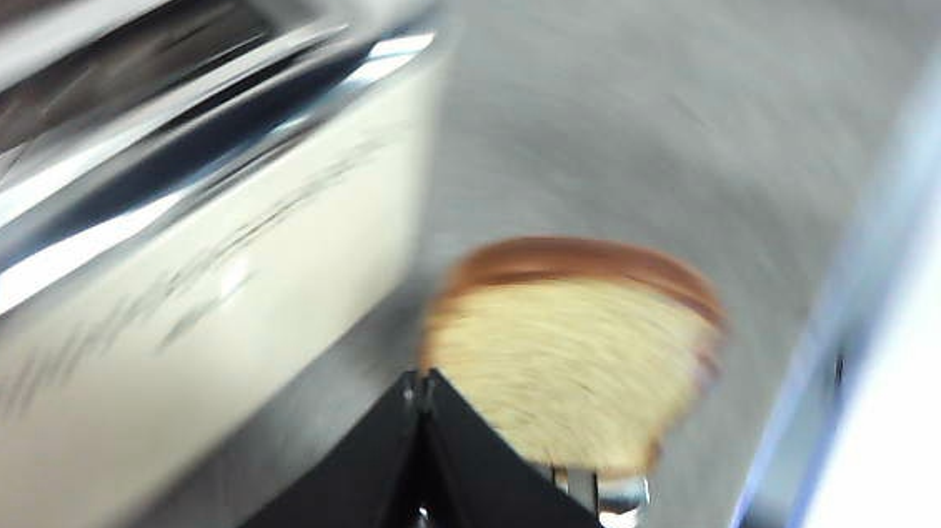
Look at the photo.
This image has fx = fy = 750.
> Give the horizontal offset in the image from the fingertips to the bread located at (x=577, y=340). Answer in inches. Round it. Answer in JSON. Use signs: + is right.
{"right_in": 2}
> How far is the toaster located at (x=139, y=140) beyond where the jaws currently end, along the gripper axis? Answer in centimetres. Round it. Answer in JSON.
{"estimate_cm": 9}
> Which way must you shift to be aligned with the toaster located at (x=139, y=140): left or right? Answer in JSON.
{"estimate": "left"}
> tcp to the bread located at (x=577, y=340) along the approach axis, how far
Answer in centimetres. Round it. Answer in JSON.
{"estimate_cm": 13}
